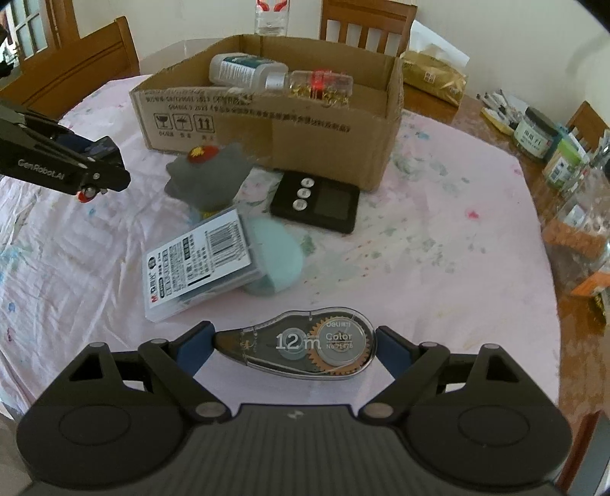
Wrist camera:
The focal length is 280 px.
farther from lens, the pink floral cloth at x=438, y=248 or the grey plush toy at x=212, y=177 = pink floral cloth
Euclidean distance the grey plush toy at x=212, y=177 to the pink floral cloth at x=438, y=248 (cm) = 18.6
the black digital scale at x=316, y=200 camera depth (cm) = 22.8
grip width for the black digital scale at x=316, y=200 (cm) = 6.9
